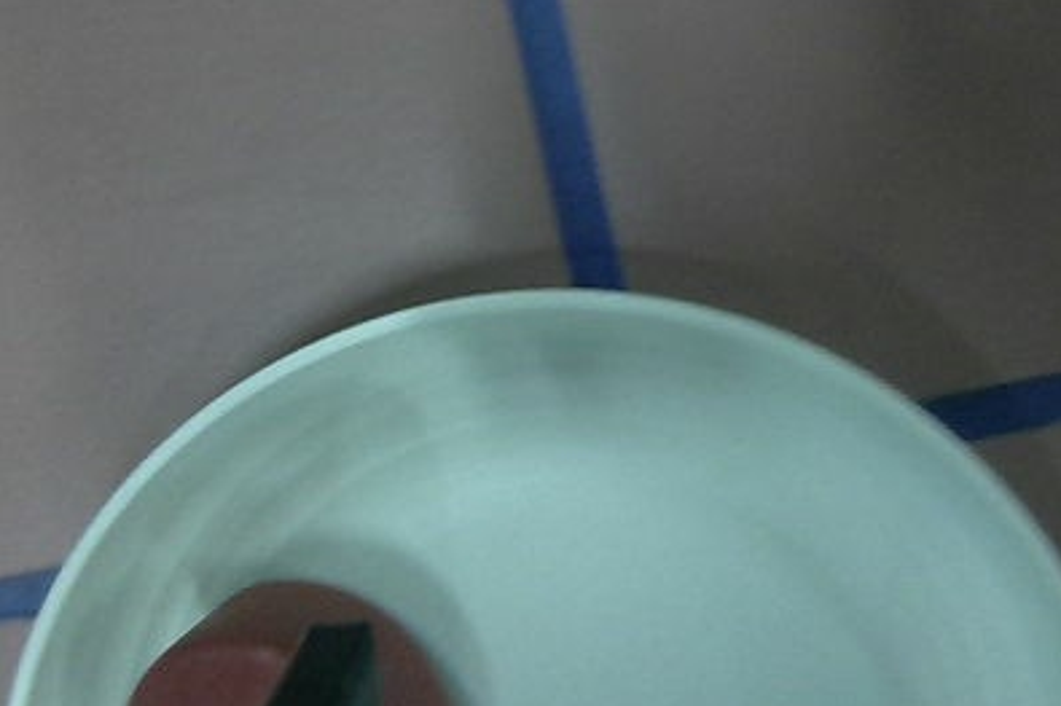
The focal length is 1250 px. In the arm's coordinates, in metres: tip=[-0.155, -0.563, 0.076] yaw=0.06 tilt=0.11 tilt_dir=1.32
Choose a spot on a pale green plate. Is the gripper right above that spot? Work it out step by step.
Pale green plate: pixel (729, 602)
Where the gripper would land: (705, 509)
Error right in the picture: about 0.004 m
Error up in the picture: about -0.019 m
Picture right, in the arm's axes = (cos(yaw), sin(yaw)) = (cos(0.06), sin(0.06)) = (0.998, 0.060)
Picture up, in the arm's axes = (-sin(yaw), cos(yaw)) = (-0.060, 0.998)
Move = error right * picture right + error up * picture up = 0.004 * (0.998, 0.060) + (-0.019) * (-0.060, 0.998) = (0.005, -0.019) m
New position = tip + move = (-0.155, -0.563) + (0.005, -0.019) = (-0.150, -0.582) m
Length of the move = sqrt(0.005^2 + (-0.019)^2) = 0.01965 m
Lined up (within 0.02 m)? 0.01965 < 0.02, so yes
